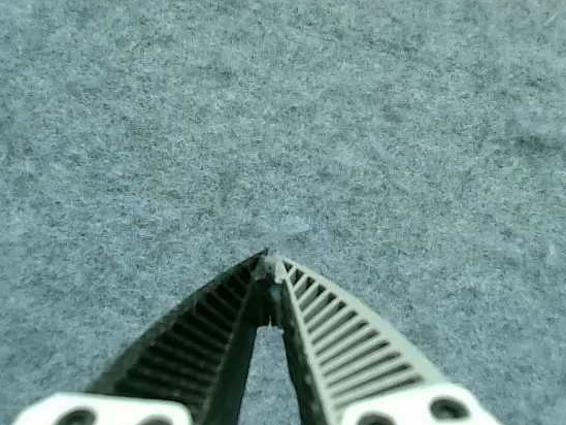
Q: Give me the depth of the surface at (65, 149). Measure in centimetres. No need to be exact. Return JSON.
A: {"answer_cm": 19}
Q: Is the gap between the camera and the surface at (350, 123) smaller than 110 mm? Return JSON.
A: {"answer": false}
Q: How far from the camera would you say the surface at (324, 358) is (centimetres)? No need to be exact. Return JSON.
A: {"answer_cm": 9}
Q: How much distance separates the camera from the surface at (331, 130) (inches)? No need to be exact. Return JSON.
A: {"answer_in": 8}
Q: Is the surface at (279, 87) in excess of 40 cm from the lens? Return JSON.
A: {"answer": false}
